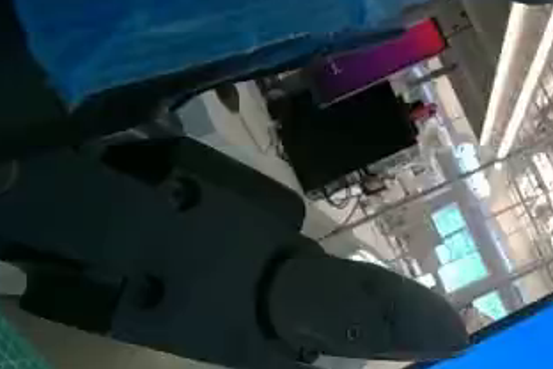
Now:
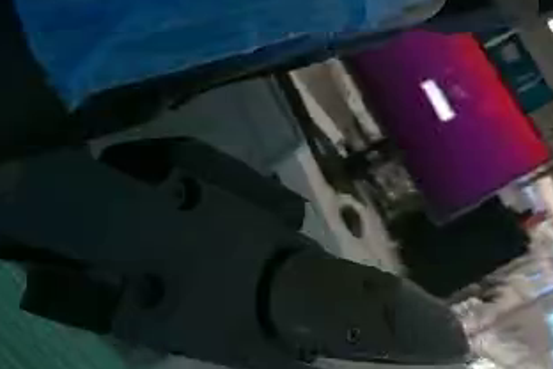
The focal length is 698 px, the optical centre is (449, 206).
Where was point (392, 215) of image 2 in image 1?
[275, 94]
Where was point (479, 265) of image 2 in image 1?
[363, 154]
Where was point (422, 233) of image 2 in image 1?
[304, 114]
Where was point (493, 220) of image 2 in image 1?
[381, 108]
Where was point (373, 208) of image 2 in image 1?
[254, 85]
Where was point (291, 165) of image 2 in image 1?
hidden
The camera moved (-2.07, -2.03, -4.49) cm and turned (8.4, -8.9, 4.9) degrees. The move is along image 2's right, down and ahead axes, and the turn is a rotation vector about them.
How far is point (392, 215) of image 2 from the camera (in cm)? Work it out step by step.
Same point in image 1: (275, 94)
Lens distortion: small
With the camera's turn undone = (275, 94) rotated by (-8.4, 8.9, -4.9) degrees = (384, 209)
Parallax in x = 384 − 392 = -8 px, too small to triangulate
Estimated depth ≈ 185.2 cm
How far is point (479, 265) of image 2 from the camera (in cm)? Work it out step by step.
Same point in image 1: (363, 154)
Lens distortion: small
With the camera's turn undone = (363, 154) rotated by (-8.4, 8.9, -4.9) degrees = (472, 259)
Parallax in x = 472 − 479 = -7 px, too small to triangulate
Estimated depth ≈ 182.1 cm
